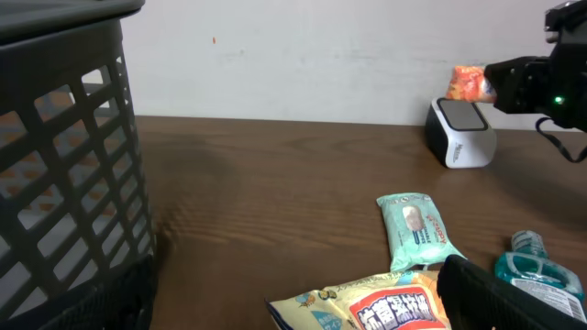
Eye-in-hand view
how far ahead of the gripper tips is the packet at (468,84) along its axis about 36.1cm
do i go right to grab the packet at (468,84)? yes
